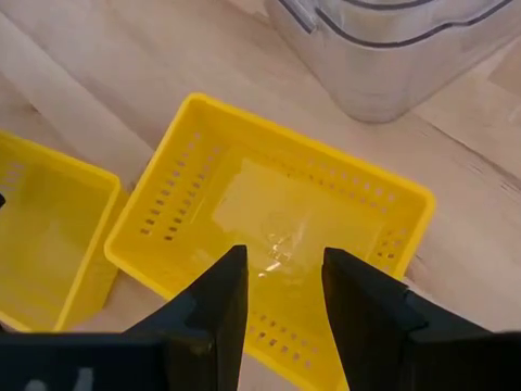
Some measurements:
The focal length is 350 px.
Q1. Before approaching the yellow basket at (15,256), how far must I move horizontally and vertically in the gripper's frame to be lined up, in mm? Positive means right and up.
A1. [-214, -94]

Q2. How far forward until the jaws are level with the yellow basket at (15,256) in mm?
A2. 163

